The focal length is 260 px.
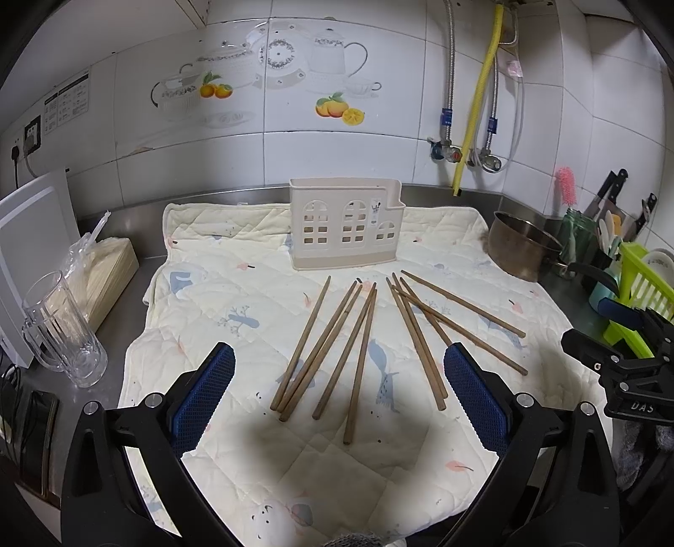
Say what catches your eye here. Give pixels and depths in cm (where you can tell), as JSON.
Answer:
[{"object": "white appliance", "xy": [30, 244]}, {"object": "beige plastic utensil holder", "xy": [343, 229], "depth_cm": 41.3}, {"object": "steel saucepan", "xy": [522, 248], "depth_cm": 41.7}, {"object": "bagged box", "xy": [105, 274]}, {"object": "glass mug", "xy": [61, 333]}, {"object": "quilted cream mat", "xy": [236, 295], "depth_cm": 36.5}]

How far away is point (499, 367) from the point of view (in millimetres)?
267

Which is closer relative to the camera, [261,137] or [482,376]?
[482,376]

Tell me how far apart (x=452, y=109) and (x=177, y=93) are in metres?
0.592

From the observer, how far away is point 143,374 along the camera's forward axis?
21.9 cm

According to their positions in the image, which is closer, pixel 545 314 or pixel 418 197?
pixel 545 314

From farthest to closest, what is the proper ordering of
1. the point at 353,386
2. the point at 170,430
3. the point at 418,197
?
the point at 418,197
the point at 353,386
the point at 170,430

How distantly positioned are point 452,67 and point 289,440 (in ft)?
2.226

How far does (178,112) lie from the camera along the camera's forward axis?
353mm

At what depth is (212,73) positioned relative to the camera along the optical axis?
33.2cm

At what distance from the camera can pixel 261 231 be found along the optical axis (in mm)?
483

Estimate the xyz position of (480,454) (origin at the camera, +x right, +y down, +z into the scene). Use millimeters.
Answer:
(135, 175, 175)

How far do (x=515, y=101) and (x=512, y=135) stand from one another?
0.109m

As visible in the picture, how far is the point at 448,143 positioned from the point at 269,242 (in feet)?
1.443

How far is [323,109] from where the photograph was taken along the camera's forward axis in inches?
17.02

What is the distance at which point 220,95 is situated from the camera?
1.190 ft

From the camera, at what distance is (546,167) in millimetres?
467

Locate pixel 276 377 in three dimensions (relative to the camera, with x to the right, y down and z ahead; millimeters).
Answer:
(-67, 113, 256)
